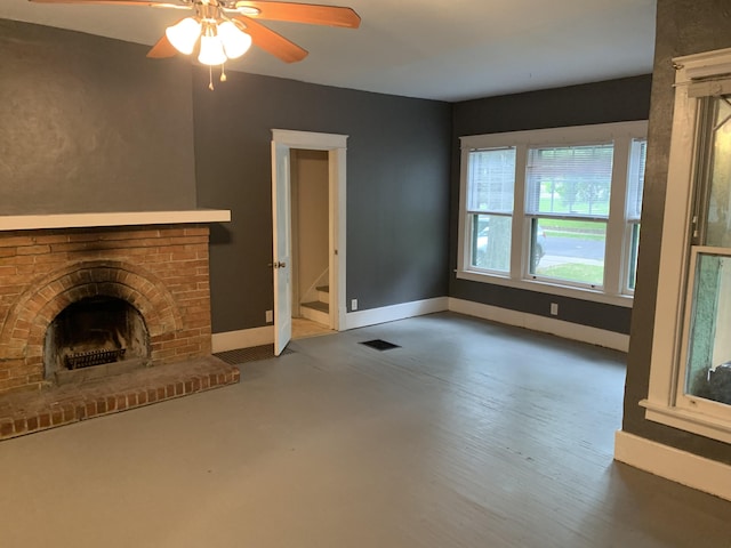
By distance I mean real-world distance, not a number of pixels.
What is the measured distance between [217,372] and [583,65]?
3.92 meters

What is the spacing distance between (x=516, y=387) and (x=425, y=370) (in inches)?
30.8

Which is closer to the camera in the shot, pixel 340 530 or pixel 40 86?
pixel 340 530

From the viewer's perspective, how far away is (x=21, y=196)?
369 centimetres

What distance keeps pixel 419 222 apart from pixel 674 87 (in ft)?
12.9

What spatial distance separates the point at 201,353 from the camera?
4.57 meters

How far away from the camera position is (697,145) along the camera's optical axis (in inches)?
104

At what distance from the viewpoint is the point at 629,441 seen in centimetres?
302

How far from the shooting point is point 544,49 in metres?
3.99

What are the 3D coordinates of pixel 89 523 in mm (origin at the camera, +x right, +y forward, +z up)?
(-1272, 2463, -1151)

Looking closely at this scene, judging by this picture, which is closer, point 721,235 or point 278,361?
point 721,235

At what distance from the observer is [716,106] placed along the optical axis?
8.61 ft

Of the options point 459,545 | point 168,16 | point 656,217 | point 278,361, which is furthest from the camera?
point 278,361

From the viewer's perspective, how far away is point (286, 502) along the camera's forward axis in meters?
2.64

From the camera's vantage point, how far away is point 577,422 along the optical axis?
3.59 meters

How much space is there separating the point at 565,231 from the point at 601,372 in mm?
1697

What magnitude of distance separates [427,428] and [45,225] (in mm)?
2824

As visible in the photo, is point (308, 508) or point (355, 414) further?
point (355, 414)

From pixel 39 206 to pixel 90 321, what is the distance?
102 centimetres

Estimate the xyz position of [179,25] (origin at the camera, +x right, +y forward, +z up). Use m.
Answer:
(-0.72, 2.08, 0.97)

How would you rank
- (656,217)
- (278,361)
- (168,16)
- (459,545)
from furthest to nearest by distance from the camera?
(278,361) → (168,16) → (656,217) → (459,545)

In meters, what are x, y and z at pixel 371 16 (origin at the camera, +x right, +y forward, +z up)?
(0.04, 3.22, 1.55)

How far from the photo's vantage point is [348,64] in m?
4.48
